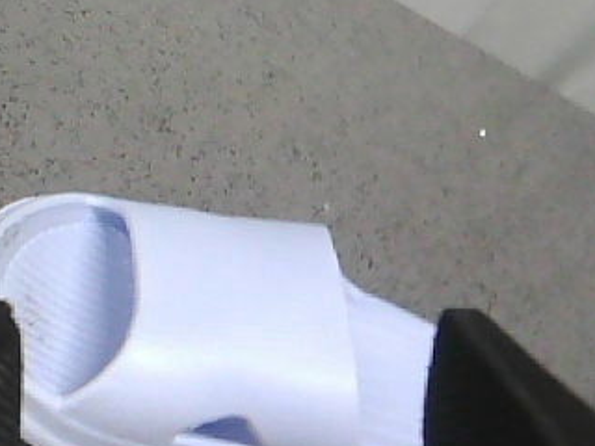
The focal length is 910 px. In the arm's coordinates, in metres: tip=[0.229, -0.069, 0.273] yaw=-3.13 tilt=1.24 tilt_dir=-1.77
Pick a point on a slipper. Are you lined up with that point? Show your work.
Slipper: at (209, 367)
Spot straight below the gripper: below the image
Error right in the image ≈ 0.072 m
Error up in the image ≈ 0.087 m
Image right, in the arm's axes = (cos(yaw), sin(yaw)) = (cos(-3.13), sin(-3.13)) = (-1.000, -0.012)
Image up, in the arm's axes = (-sin(yaw), cos(yaw)) = (0.012, -1.000)
Move = error right × image right + error up × image up = 0.072 × (-1.000, -0.012) + 0.087 × (0.012, -1.000) = (-0.071, -0.088) m
Target = tip + move = (0.229, -0.069) + (-0.071, -0.088) = (0.158, -0.157) m
Length of the move = √((-0.071)² + (-0.088)²) = 0.113 m
Lined up (within 0.02 m)? 0.113 ≥ 0.02, so no
